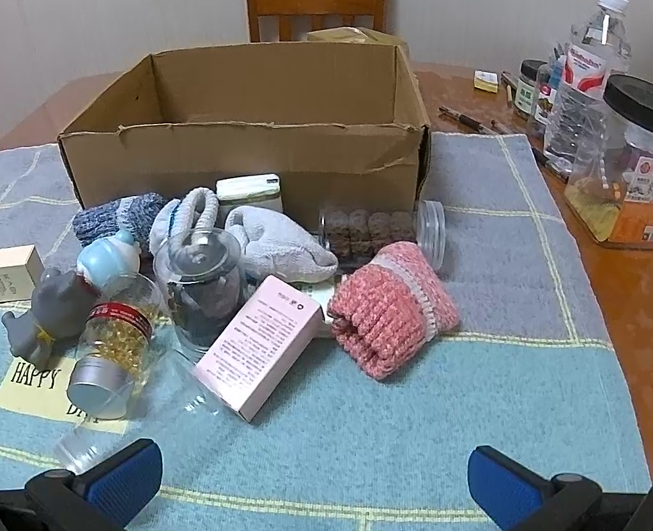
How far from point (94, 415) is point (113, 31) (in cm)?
138.5

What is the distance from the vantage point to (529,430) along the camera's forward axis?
0.844ft

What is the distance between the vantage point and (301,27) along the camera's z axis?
1.215 meters

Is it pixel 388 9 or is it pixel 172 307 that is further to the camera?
pixel 388 9

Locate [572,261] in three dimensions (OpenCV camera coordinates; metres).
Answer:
(0.211, -0.009, 0.372)

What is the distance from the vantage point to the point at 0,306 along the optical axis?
341mm

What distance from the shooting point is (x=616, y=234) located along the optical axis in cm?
38.4

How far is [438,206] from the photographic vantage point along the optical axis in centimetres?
35.2

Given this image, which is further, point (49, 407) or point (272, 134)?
point (272, 134)

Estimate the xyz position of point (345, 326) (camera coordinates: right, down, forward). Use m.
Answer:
(0.011, 0.037, 0.287)

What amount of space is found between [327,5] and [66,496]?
1.303 meters

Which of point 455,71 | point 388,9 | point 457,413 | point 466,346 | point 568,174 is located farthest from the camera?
point 388,9

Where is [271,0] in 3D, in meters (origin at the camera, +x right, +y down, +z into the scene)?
(-0.141, -0.724, 1.139)

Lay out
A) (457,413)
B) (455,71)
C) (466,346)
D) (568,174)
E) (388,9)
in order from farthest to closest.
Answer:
(388,9) > (455,71) > (568,174) > (466,346) > (457,413)

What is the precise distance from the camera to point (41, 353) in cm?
28.2

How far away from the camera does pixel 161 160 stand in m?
0.345

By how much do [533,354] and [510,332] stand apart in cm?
2.4

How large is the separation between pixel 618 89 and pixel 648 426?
0.898ft

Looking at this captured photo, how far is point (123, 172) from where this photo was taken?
0.355 meters

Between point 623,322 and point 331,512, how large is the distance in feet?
0.892

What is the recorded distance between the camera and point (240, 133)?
0.327 meters

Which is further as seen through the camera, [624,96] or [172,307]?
[624,96]

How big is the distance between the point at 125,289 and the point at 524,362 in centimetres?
28.7
